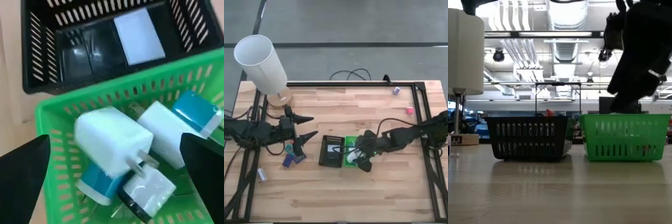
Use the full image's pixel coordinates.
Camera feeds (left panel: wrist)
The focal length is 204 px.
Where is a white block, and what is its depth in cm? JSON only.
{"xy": [112, 142], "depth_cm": 14.8}
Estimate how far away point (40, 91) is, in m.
0.161
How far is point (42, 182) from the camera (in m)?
0.096
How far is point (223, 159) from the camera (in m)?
0.076
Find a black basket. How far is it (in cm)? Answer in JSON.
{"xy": [59, 56], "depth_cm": 22.3}
